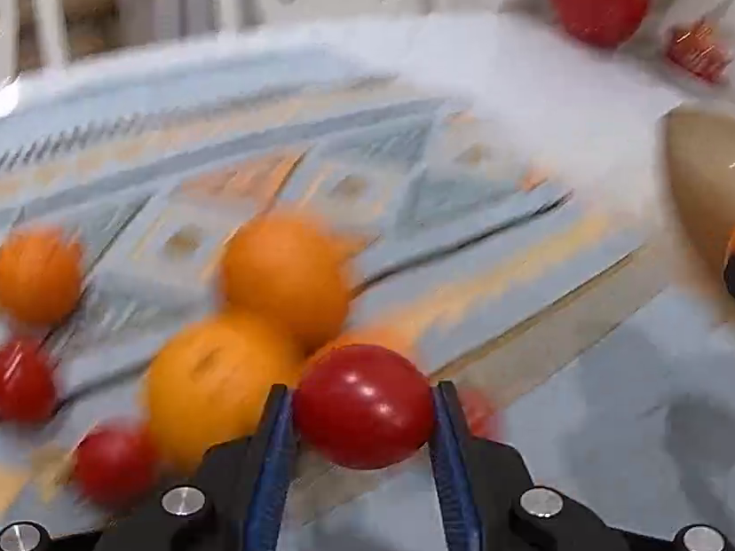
- Suppose a depth-based mist overlay is applied to the picture. Which of the round tomato @ (x=114, y=463) or the red tomato @ (x=360, y=403) would be hidden less by the mist?
- the red tomato
- If the arm must approach the red tomato @ (x=360, y=403) from the side without crossing over the round tomato @ (x=114, y=463) in the image, should it come from the left or right?
- right
- If a depth cutoff kept only the closer of the red tomato @ (x=360, y=403) and the round tomato @ (x=114, y=463), would the red tomato @ (x=360, y=403) be kept?
- yes
- In the camera image, which way should you move to go from the red tomato @ (x=360, y=403) toward the round tomato @ (x=114, y=463), left or right?
- left
